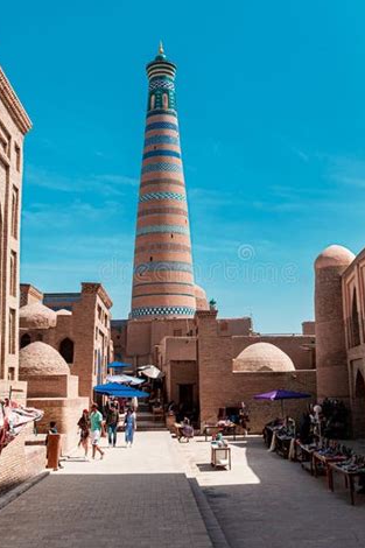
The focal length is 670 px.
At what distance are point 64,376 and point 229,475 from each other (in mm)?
7246

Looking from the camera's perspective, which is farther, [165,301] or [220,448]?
[165,301]

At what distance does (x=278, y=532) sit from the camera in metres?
8.30

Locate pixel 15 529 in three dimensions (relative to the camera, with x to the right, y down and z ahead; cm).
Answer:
(-192, 295, 784)

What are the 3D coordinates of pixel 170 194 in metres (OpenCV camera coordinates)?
(-0.68, -4.74, 39.68)

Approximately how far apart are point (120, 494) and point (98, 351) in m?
18.1

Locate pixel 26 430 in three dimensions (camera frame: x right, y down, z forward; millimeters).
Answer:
(-2863, 2876, 12448)

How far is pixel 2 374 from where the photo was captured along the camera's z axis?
1593 cm

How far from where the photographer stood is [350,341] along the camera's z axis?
775 inches

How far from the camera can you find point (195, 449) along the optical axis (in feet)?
59.4

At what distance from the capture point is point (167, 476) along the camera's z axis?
1215cm

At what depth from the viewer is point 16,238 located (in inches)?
687

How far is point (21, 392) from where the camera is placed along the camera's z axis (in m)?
15.0

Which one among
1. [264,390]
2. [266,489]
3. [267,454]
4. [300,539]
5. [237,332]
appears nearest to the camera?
[300,539]

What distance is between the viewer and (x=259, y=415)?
2219 cm

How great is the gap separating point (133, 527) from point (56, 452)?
5752mm

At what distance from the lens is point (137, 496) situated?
10.1 meters

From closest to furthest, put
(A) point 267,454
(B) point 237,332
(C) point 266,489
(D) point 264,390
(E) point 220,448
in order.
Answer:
(C) point 266,489 < (E) point 220,448 < (A) point 267,454 < (D) point 264,390 < (B) point 237,332

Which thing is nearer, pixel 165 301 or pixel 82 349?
pixel 82 349

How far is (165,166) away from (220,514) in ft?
105

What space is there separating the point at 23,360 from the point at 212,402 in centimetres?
658

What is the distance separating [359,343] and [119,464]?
317 inches
